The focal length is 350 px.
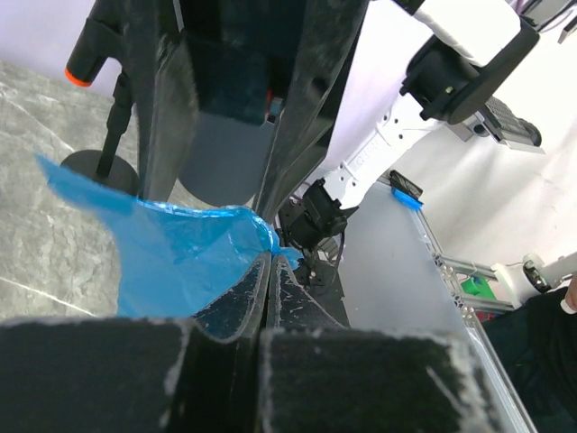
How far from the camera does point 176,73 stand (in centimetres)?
15.8

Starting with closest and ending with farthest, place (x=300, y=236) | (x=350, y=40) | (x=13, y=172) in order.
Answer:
(x=350, y=40)
(x=13, y=172)
(x=300, y=236)

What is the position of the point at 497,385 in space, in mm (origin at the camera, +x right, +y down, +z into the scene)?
(459, 365, 764)

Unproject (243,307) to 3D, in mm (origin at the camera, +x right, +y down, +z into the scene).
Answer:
(-11, 22, 88)

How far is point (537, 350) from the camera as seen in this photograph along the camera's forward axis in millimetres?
886

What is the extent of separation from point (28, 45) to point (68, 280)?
0.44 meters

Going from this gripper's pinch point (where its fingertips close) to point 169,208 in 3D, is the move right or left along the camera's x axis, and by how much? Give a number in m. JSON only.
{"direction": "left", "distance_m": 0.049}

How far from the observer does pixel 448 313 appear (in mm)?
837

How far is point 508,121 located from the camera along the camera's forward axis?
0.77m

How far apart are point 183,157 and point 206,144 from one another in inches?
14.75

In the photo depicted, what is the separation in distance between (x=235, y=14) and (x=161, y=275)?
0.407 ft

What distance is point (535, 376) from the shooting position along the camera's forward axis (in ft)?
2.94

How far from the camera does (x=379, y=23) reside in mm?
694

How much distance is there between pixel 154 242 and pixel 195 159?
16.99 inches

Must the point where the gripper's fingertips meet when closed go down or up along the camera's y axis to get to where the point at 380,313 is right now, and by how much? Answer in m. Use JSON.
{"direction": "down", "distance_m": 0.171}

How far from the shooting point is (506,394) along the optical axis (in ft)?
2.49

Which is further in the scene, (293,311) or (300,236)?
(300,236)

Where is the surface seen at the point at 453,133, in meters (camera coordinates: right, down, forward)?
(0.503, -0.260, 1.065)

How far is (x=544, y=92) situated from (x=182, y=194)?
1.05 m

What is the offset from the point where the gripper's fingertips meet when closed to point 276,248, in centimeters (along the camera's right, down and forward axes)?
(0.1, -0.5, 0.5)

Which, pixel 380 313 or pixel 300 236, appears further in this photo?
pixel 380 313

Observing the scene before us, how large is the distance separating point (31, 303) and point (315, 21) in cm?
42.6

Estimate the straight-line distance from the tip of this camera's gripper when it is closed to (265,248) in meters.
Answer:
0.009

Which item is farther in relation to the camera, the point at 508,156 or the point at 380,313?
the point at 508,156

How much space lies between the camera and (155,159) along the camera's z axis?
0.16 metres

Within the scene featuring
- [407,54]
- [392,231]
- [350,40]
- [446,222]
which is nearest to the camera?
[350,40]

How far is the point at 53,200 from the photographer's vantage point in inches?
18.55
